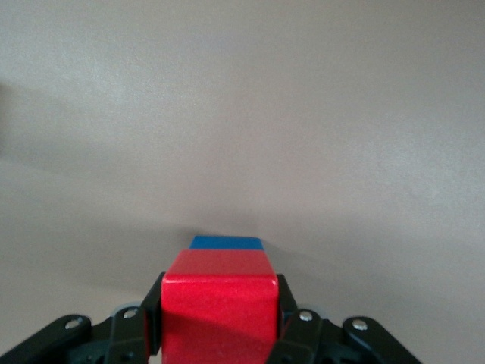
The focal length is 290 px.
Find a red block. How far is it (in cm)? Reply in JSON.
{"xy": [220, 293], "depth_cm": 12.6}
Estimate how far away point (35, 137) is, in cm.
20.5
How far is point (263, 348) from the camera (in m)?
0.13
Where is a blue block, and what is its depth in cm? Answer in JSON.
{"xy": [201, 242], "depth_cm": 20.3}
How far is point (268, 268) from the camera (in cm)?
14.2
